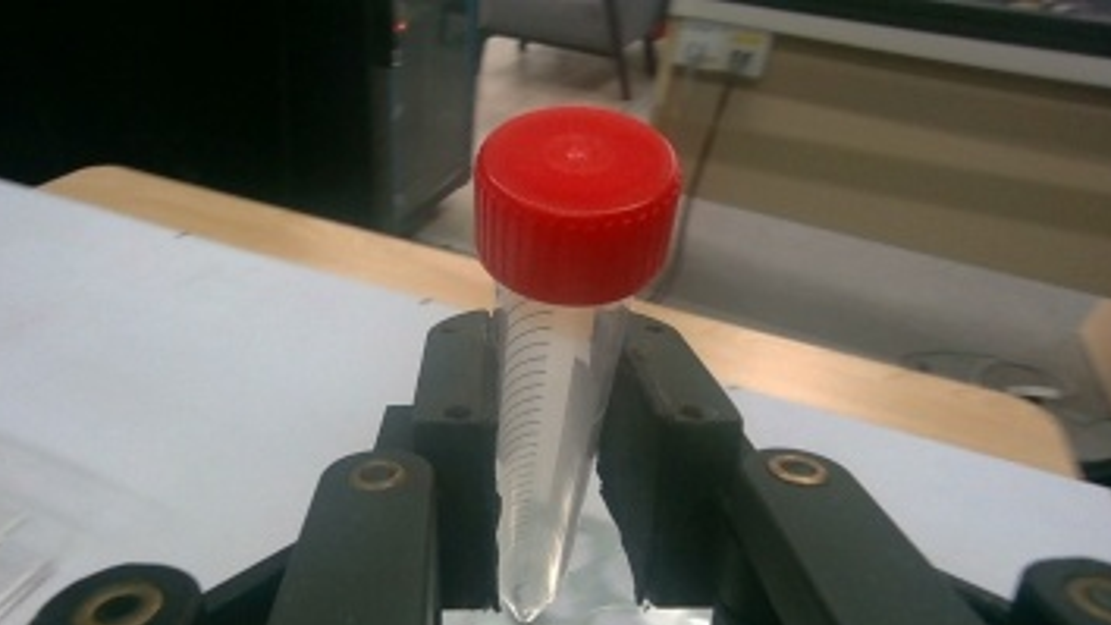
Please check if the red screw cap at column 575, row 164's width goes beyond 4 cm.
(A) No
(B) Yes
A
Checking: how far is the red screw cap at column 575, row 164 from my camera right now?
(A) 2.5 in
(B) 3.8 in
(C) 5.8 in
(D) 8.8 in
A
